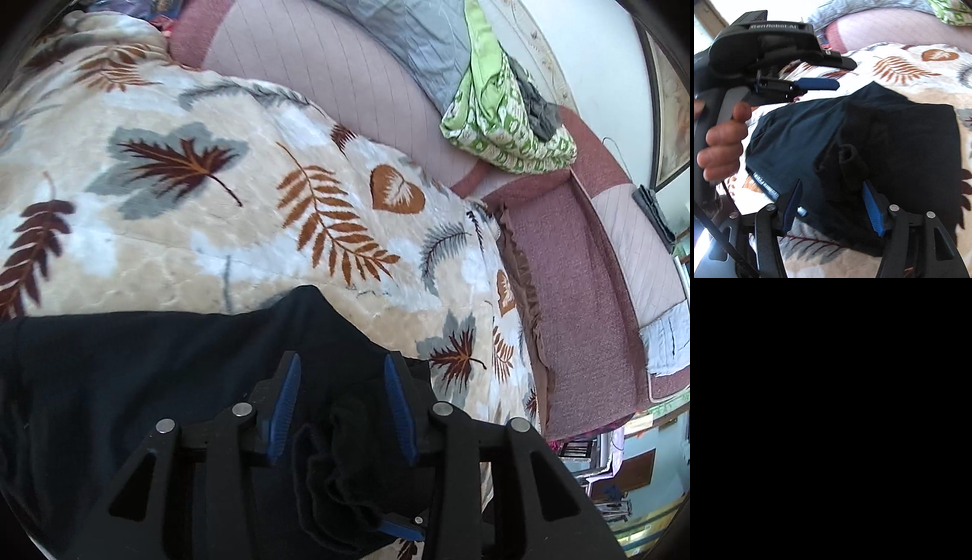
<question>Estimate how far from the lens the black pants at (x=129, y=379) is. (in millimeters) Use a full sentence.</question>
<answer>From the look of it, the black pants at (x=129, y=379) are 102 mm from the camera.</answer>
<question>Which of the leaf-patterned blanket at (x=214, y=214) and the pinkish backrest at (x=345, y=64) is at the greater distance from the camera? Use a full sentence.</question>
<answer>Out of the leaf-patterned blanket at (x=214, y=214) and the pinkish backrest at (x=345, y=64), the one further from the camera is the pinkish backrest.</answer>
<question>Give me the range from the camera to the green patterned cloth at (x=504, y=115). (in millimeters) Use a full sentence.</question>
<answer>Looking through the camera, the green patterned cloth at (x=504, y=115) is about 334 mm away.</answer>
